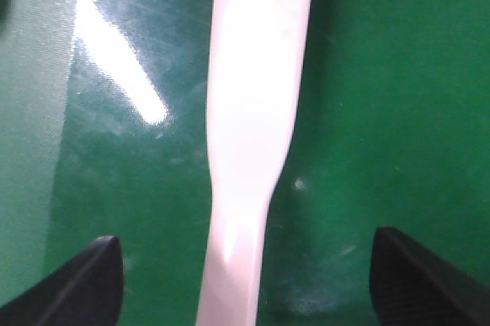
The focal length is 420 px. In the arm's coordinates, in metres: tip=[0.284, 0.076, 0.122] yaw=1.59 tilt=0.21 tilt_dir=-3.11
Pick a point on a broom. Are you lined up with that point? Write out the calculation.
Broom: at (252, 97)
Going straight down, the gripper lands at: (242, 206)
Gap right in the picture ~ 0.003 m
Gap up in the picture ~ 0.047 m
Picture right, in the arm's axes = (cos(yaw), sin(yaw)) = (cos(1.59), sin(1.59)) = (-0.019, 1.000)
Picture up, in the arm's axes = (-sin(yaw), cos(yaw)) = (-1.000, -0.019)
Move = gap right * picture right + gap up * picture up = 0.003 * (-0.019, 1.000) + 0.047 * (-1.000, -0.019) = (-0.047, 0.002) m
Target = tip + move = (0.284, 0.076) + (-0.047, 0.002) = (0.237, 0.078) m
Length of the move = sqrt((-0.047)**2 + 0.002**2) = 0.047 m
Lined up (within 0.02 m)? 0.047 >= 0.02, so no
